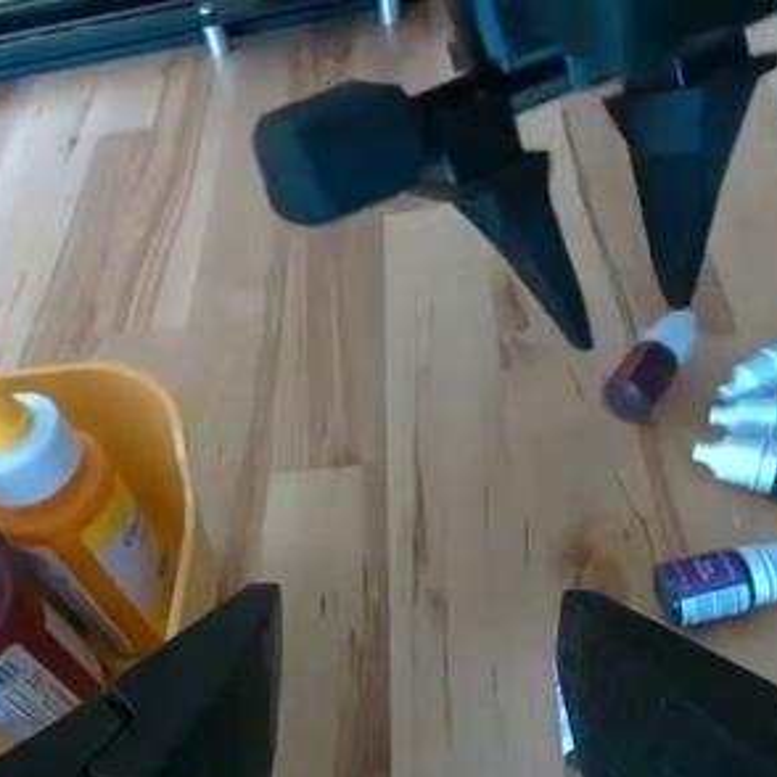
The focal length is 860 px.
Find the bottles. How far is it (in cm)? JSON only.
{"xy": [741, 577], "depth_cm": 24.3}
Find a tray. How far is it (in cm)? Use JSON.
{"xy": [154, 450], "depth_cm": 25.1}
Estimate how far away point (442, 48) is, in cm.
47.6
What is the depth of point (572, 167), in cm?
39.7
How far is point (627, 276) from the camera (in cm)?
34.8
